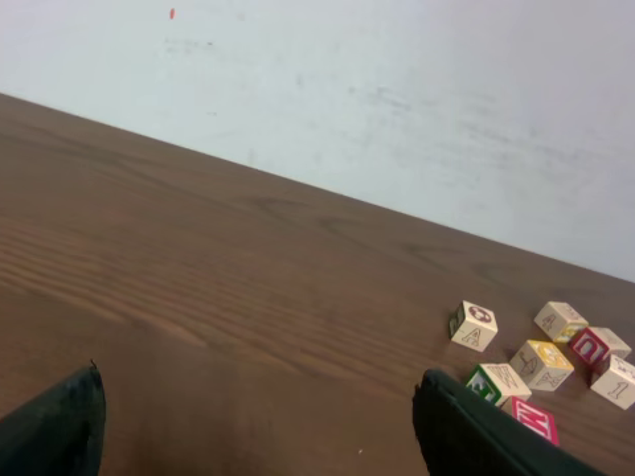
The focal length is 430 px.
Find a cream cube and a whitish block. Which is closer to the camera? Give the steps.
Cream cube: at (558, 319), depth ≈ 43.5 cm
Whitish block: at (621, 381), depth ≈ 37.2 cm
Depths: 37.2 < 43.5
Closer to the camera: whitish block
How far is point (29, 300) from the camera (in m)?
0.312
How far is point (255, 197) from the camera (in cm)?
53.7
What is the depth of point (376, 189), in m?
0.600
